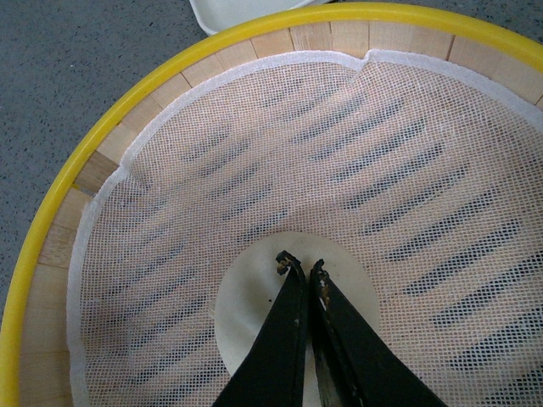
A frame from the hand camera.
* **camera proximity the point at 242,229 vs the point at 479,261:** the point at 479,261
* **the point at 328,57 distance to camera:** 5.9 inches
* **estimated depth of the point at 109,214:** 6.3 inches
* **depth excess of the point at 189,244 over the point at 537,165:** 1.4 inches
